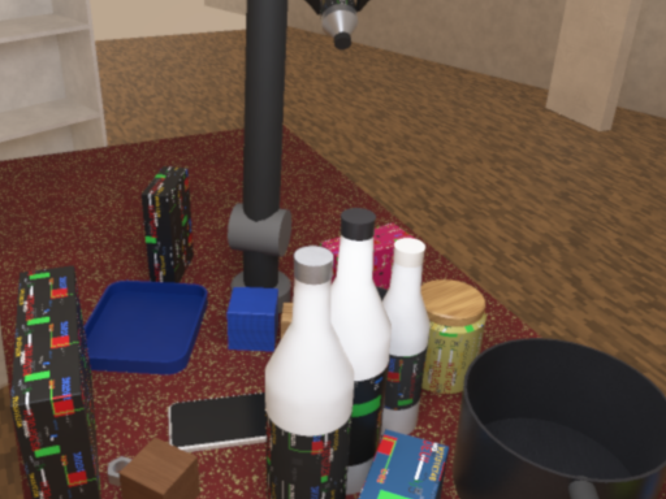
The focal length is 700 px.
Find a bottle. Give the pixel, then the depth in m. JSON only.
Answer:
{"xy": [405, 338], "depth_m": 0.726}

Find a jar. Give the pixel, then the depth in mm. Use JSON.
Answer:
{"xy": [452, 333], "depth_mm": 808}

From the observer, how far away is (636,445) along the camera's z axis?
2.448ft

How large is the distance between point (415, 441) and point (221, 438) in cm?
22.0

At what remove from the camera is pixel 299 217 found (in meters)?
1.249

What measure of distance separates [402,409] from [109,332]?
0.412 metres

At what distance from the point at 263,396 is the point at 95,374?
21.5 cm

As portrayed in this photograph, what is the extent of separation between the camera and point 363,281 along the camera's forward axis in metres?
0.621

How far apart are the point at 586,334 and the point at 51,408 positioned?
1705 millimetres

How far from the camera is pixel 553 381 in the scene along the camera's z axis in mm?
797

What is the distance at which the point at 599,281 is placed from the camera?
226.3 cm

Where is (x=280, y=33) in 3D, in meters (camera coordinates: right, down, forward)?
(-0.063, -0.260, 0.837)

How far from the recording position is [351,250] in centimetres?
60.5

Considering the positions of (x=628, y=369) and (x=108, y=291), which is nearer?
(x=628, y=369)

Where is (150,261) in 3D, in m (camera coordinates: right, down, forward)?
(-0.265, 0.018, 1.011)

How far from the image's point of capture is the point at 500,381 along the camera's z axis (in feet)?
2.589

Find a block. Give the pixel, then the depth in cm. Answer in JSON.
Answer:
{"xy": [253, 319], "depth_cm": 89.0}

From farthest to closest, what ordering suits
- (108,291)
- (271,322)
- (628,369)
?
1. (108,291)
2. (271,322)
3. (628,369)

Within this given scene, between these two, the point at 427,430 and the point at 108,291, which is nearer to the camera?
the point at 427,430

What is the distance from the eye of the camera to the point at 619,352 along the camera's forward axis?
194.4cm
